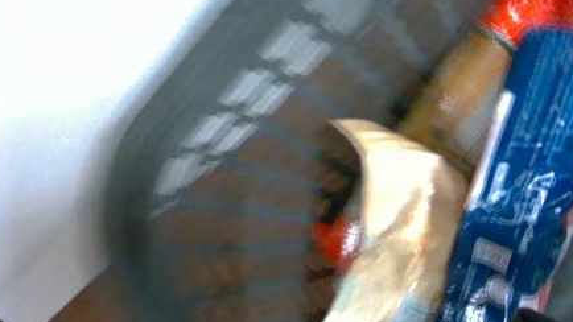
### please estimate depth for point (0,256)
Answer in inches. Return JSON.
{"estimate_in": 19.9}

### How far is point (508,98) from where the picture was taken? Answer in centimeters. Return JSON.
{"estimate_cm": 25.3}

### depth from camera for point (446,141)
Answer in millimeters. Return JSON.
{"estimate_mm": 332}

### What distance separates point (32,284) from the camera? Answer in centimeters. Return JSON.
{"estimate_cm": 58.7}

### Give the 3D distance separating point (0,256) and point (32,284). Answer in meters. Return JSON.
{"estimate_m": 0.100}

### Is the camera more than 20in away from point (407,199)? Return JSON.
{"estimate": false}

